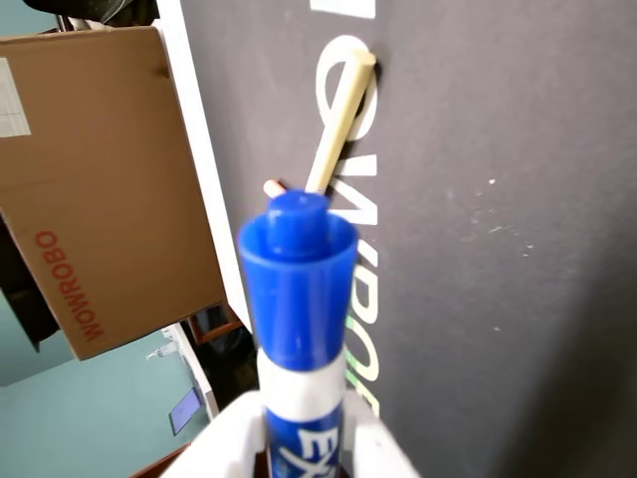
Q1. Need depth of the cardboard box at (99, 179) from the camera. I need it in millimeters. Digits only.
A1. 415

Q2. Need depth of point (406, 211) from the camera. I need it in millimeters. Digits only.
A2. 129

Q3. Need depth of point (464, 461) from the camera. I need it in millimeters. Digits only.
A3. 146

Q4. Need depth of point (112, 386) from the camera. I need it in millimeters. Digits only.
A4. 2169

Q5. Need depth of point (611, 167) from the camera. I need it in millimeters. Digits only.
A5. 74

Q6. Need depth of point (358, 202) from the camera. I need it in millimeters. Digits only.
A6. 152

